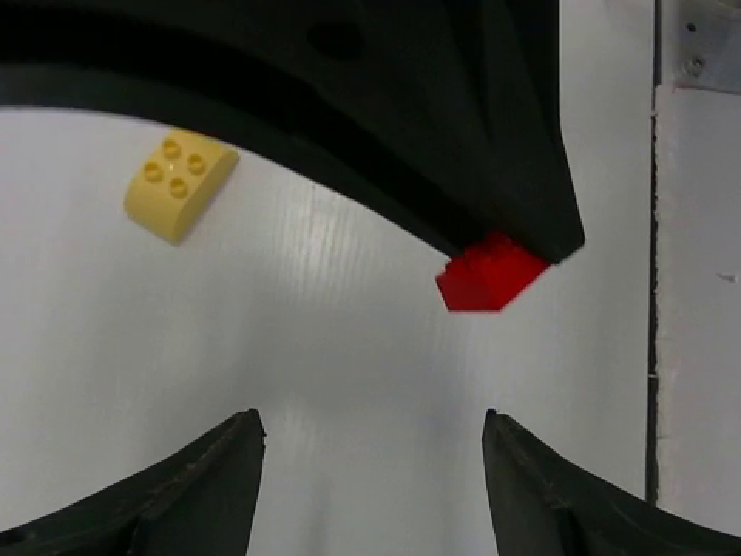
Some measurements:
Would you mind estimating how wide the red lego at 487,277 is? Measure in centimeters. 2.2 centimeters.
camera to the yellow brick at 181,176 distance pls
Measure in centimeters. 31.6 centimeters.
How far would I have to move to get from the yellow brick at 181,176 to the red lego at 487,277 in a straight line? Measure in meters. 0.239 meters.
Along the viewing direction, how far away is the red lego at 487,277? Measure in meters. 0.133 meters.
